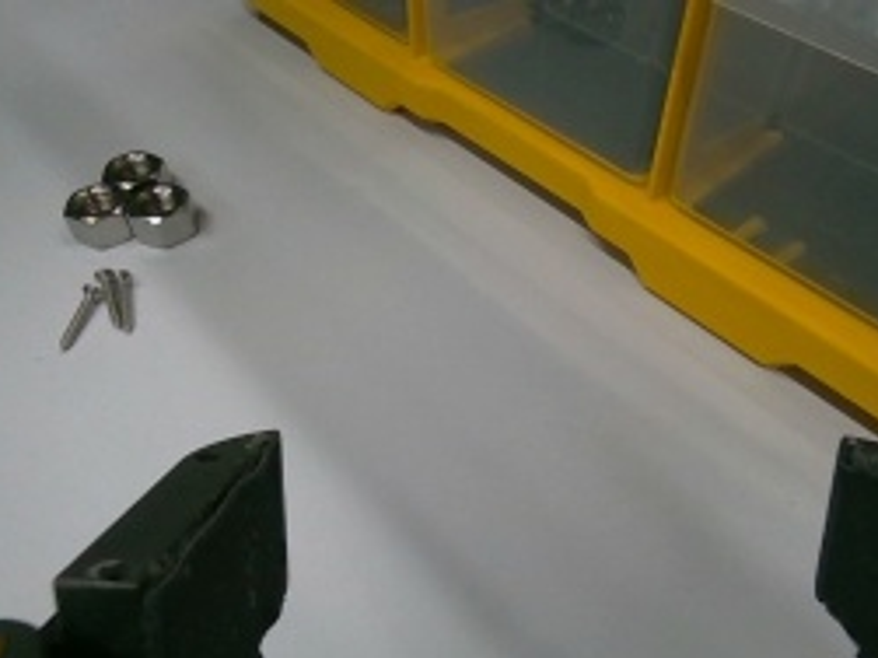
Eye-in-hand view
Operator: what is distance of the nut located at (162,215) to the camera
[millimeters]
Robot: 258
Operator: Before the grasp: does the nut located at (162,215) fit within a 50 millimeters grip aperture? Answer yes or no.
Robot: yes
